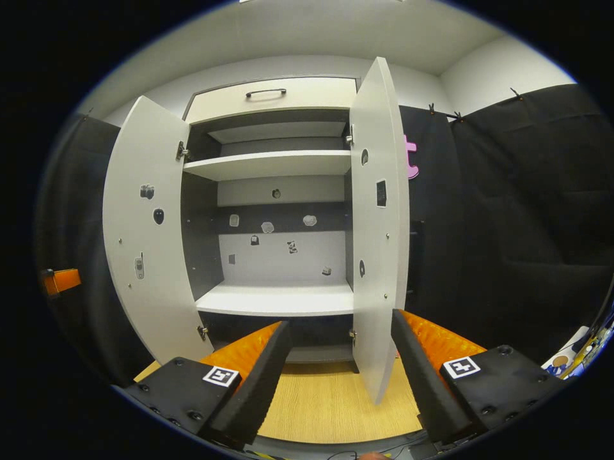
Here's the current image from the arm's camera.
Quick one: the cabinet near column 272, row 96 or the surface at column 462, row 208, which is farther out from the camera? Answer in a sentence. The surface at column 462, row 208, it's more distant.
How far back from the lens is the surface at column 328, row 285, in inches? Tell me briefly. About 12.5 inches from the camera.
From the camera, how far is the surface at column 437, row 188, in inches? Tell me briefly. Somewhere near 15.6 inches.
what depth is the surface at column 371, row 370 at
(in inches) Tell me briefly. Looks like 5.8 inches.
